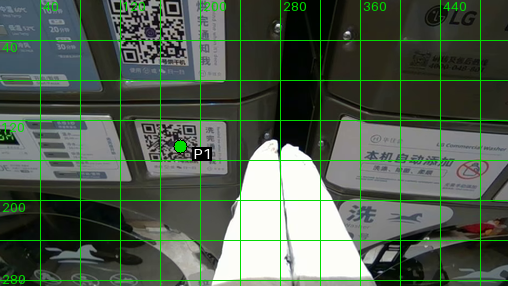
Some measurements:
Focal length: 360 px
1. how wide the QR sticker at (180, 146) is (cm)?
About 10.0 cm across.
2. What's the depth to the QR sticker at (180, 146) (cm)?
Close to 41.4 cm.
